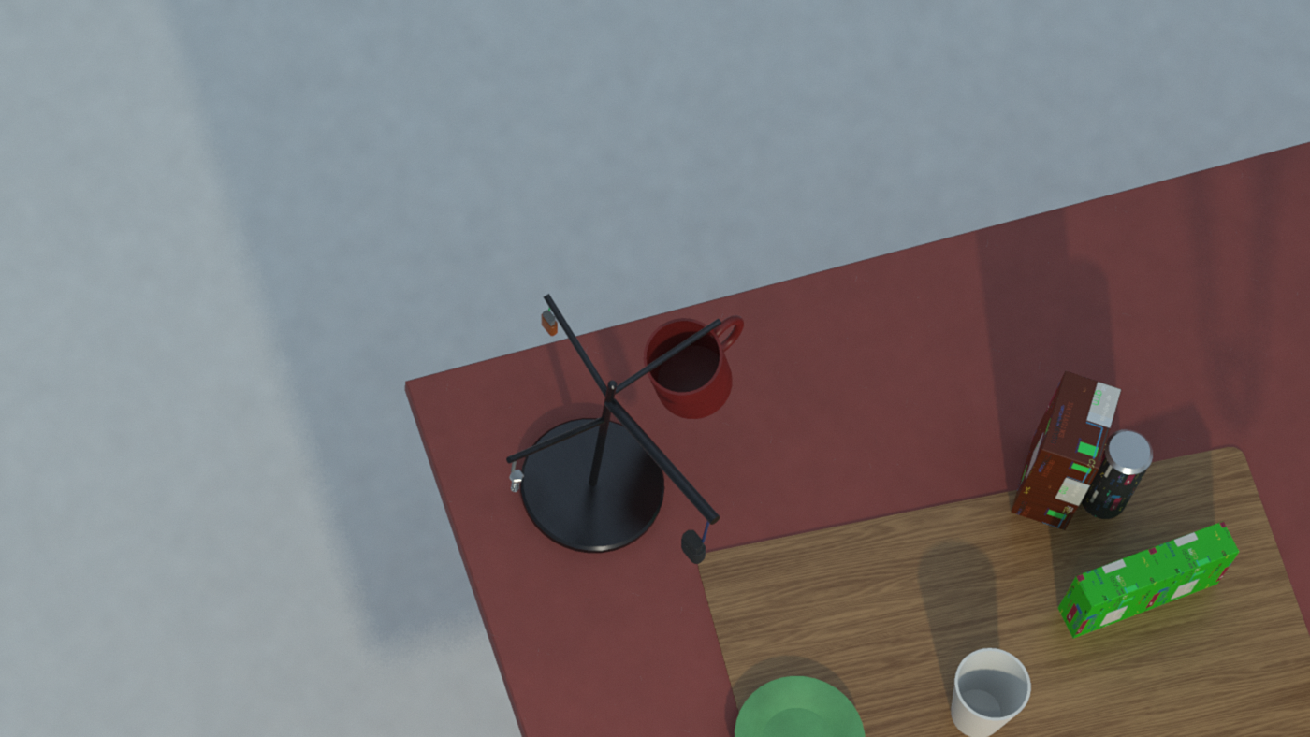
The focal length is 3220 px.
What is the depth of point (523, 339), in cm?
462.3
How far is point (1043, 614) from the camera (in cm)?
353.5
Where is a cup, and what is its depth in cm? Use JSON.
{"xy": [988, 691], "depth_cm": 348.2}
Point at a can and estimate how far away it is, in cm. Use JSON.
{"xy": [1118, 474], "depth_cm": 348.1}
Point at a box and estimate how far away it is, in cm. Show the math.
Location: (1147, 579)
Edges: (1060, 612), (1235, 546)
Apparent size = √((1235 − 1060)² + (612 − 546)²) = 187 px
Actual size ≈ 20.2 cm
Distance from the camera = focal length × actual size / apparent size = 3220 × 20.2 / 187 = 347.8 cm
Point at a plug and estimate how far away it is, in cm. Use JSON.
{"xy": [549, 323], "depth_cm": 334.7}
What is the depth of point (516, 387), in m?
3.594
